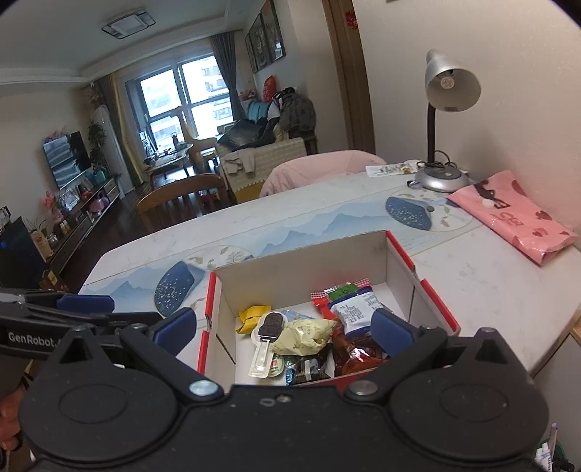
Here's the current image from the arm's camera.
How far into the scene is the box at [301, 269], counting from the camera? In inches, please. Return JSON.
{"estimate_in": 16.5}

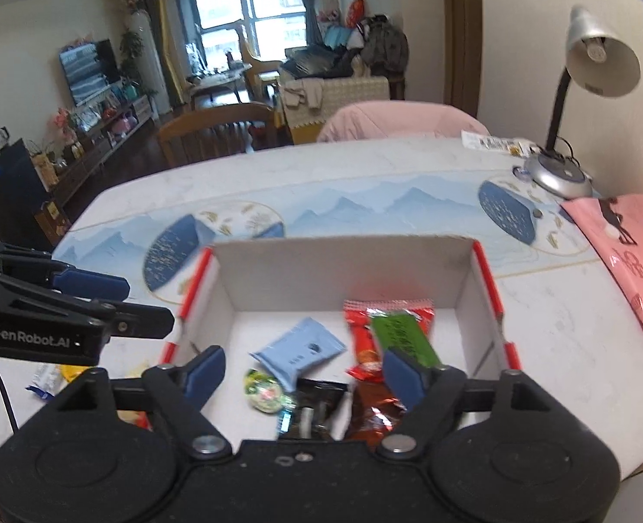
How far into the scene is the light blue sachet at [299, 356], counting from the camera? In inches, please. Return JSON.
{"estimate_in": 12.5}

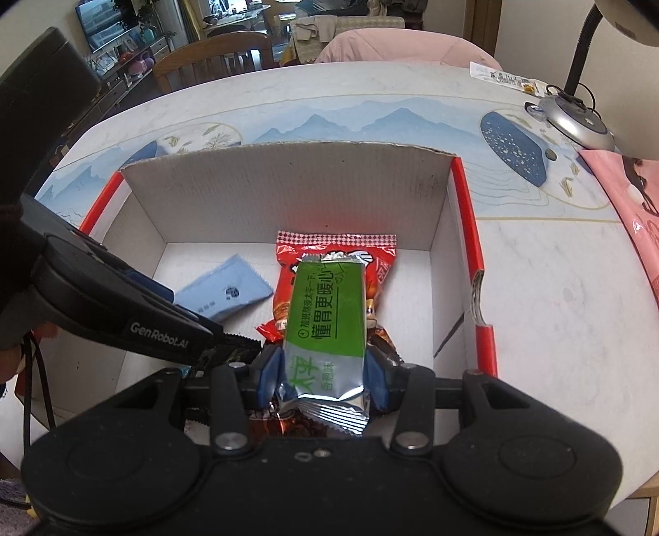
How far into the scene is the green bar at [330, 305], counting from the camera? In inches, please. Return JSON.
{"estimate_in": 6.4}

